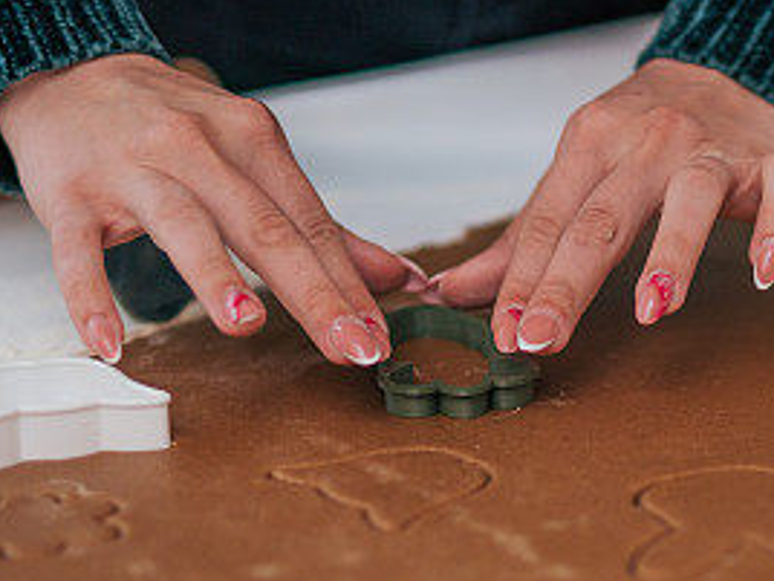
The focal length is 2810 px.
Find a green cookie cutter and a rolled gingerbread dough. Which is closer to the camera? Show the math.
Green cookie cutter: at (454, 397), depth ≈ 102.7 cm
Rolled gingerbread dough: at (480, 536), depth ≈ 92.4 cm
Depths: 92.4 < 102.7
Answer: rolled gingerbread dough
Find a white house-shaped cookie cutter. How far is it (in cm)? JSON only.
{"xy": [56, 414], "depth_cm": 98.8}
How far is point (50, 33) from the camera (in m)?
1.151
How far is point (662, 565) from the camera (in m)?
0.903
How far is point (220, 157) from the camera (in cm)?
110.5
